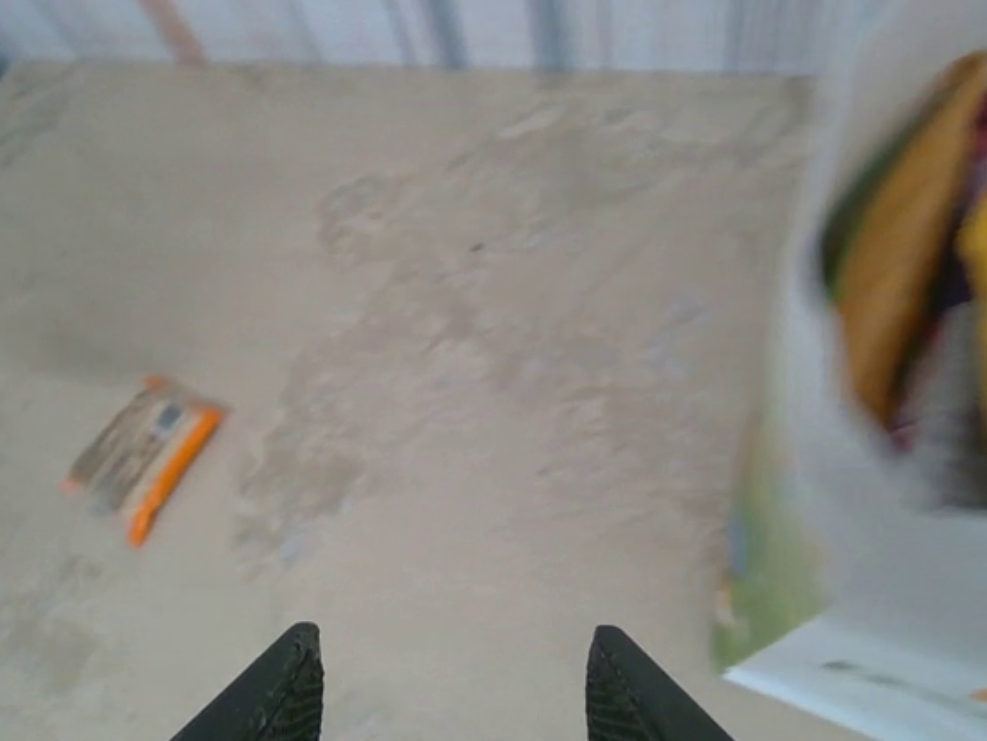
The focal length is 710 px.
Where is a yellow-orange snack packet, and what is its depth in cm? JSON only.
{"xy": [136, 463], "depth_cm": 46.5}
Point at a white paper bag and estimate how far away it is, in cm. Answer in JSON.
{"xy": [873, 611], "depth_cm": 14.8}
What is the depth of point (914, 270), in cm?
20.3
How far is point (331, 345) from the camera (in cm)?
48.1
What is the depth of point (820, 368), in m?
0.124
